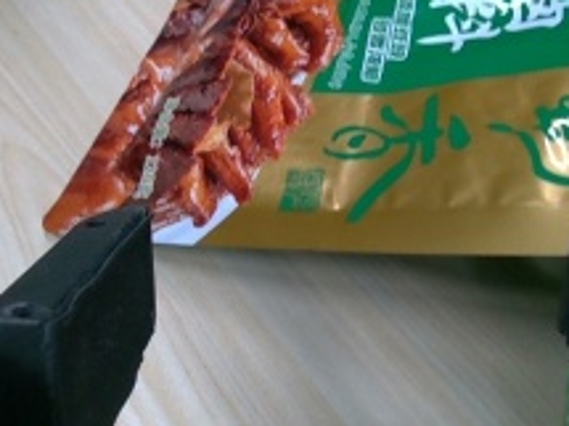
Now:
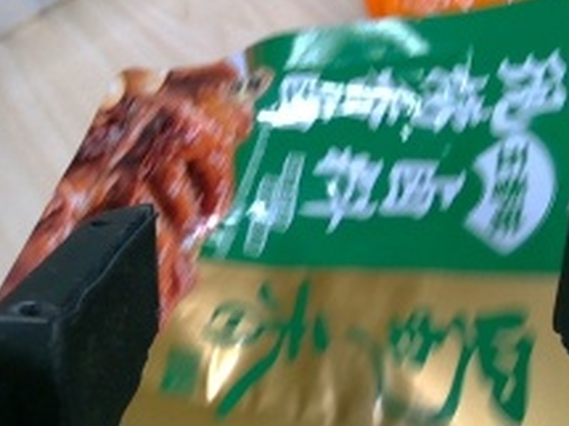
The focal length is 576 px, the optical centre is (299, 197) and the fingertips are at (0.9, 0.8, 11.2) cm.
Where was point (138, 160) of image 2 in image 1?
[234, 21]
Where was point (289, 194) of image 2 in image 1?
[404, 30]
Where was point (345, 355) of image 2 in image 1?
[489, 148]
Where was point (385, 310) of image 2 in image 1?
[528, 106]
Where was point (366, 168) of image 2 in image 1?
[484, 0]
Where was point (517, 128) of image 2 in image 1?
out of view
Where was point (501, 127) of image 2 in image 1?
out of view
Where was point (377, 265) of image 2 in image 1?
[512, 72]
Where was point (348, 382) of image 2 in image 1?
[497, 167]
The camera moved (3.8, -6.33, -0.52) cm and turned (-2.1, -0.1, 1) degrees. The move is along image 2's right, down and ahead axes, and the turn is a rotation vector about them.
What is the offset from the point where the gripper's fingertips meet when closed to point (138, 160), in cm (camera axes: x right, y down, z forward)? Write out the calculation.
Match in image 1: (234, 21)
Lens distortion: small
With the camera's turn undone = (234, 21) rotated by (2.1, 0.1, -1) degrees = (231, -1)
Disparity in y = -1 - 160 = -161 px
Pixels from centre = -1 - 197 = -198 px
Depth = (focal length * move down - pixels from centre * move ahead) / disparity = (576 * (-6.33) - (-198) * (-0.52)) / (-161) = (-3646.08 - 102.96) / (-161) = -3749.04 / (-161) = 23.3 cm
Right of the camera = (x - centre x) * depth / focal length = (138 - 299) * 23.3 / 576 = -6.5 cm
Down from the camera = (y - centre y) * depth / focal length = (160 - 197) * 23.3 / 576 = -1.5 cm
Offset = (right, down, depth) - fingertips = (-6.5, -1.5, 23.3) - (0.9, 0.8, 11.2) = (-7.4, -2.3, 12.1) cm
Would the fingertips close on that exact spot? no
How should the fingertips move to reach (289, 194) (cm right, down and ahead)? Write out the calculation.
Match in image 1: (404, 30)
Lens distortion: small
With the camera's turn undone = (404, 30) rotated by (2.1, 0.1, -1) degrees = (403, 5)
Disparity in y = 5 - 194 = -189 px
Pixels from centre = 5 - 197 = -192 px
Depth = (focal length * move down - pixels from centre * move ahead) / disparity = (576 * (-6.33) - (-192) * (-0.52)) / (-189) = (-3646.08 - 99.84) / (-189) = -3745.92 / (-189) = 19.8 cm
Right of the camera = (x - centre x) * depth / focal length = (289 - 299) * 19.8 / 576 = -0.3 cm
Down from the camera = (y - centre y) * depth / focal length = (194 - 197) * 19.8 / 576 = -0.1 cm
Offset = (right, down, depth) - fingertips = (-0.3, -0.1, 19.8) - (0.9, 0.8, 11.2) = (-1.2, -0.9, 8.6) cm
Would the fingertips close on that exact spot? no
